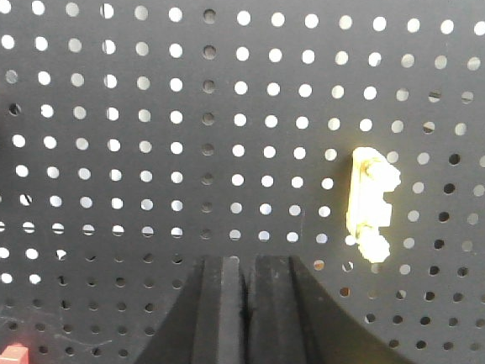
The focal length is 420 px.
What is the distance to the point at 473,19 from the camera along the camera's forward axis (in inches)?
7.94

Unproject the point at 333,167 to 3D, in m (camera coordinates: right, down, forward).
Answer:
(0.048, -0.008, 0.221)

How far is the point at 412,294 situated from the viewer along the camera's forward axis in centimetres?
24.1

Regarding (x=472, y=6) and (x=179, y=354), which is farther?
(x=472, y=6)

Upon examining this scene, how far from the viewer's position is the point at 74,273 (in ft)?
0.778

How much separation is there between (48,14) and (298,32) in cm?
12.1

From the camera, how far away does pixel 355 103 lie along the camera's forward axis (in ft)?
0.695

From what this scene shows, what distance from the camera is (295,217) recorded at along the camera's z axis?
22.8 centimetres

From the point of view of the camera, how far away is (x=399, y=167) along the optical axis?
0.221 metres

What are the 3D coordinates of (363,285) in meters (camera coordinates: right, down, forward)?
(0.069, 0.059, 0.239)

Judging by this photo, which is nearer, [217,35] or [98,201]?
[217,35]

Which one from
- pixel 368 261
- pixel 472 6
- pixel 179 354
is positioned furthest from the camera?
pixel 368 261

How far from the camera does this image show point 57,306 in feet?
0.800

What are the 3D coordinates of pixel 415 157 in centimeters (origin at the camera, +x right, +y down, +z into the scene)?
(9.1, -1.3, 21.9)

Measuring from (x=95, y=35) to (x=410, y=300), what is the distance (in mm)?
222

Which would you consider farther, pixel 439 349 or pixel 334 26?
pixel 439 349

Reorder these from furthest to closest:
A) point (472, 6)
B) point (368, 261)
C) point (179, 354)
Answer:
point (368, 261) → point (472, 6) → point (179, 354)

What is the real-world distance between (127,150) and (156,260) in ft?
0.211

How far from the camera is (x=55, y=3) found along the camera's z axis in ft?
0.655

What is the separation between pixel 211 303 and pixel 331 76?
0.152m

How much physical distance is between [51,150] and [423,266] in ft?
0.694

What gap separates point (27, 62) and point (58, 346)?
0.164 m

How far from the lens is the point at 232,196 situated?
0.737ft
